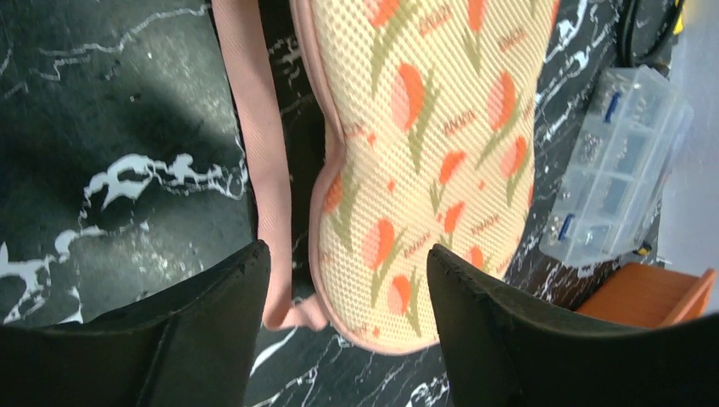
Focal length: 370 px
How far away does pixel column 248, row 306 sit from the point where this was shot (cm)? 12 centimetres.
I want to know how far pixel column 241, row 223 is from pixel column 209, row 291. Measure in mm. 97 millimetres.
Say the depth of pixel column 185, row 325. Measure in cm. 8 centimetres.
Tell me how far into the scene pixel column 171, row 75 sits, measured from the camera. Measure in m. 0.15 metres.
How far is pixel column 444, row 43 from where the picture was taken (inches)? 6 inches.
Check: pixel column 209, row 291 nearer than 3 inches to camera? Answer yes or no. No.
